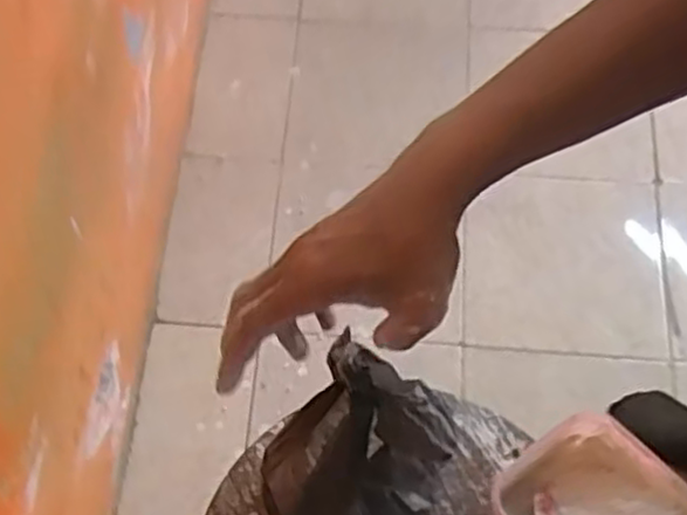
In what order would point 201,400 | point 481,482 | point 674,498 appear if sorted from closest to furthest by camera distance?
point 674,498 → point 481,482 → point 201,400

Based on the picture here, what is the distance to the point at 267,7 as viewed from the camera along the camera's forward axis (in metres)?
1.474

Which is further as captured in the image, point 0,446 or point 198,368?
point 198,368

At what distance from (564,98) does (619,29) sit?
40 millimetres

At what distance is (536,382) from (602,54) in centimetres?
82.4

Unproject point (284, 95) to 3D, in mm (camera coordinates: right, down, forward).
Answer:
(-105, -278, 1397)

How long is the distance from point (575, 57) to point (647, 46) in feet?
0.108

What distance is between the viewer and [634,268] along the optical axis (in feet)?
4.126

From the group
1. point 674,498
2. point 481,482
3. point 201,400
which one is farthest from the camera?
point 201,400

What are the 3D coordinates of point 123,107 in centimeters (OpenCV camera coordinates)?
(-27.7, -18.5, 98.7)

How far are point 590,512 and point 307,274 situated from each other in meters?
0.308

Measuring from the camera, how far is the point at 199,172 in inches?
51.06

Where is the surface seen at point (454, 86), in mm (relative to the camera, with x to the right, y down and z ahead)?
(199, -307, 1483)

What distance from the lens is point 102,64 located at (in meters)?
0.904

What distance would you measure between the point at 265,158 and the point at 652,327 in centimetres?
66.3

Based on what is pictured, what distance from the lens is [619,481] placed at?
572 mm

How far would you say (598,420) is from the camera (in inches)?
22.48

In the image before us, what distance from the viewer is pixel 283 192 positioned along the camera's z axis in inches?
50.15

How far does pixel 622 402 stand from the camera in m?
1.135

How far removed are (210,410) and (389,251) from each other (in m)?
0.795

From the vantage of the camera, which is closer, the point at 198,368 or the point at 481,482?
the point at 481,482

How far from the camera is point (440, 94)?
4.795ft

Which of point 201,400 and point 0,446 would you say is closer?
point 0,446
